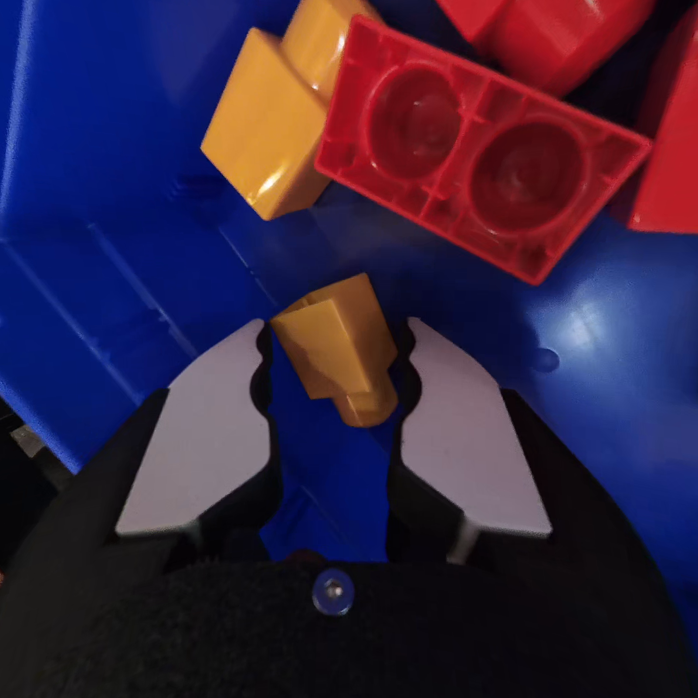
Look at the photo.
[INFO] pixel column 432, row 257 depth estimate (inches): 5.1
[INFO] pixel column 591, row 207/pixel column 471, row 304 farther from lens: pixel column 471, row 304
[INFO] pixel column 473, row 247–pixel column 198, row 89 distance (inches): 3.7
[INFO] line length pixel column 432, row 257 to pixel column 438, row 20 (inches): 2.6
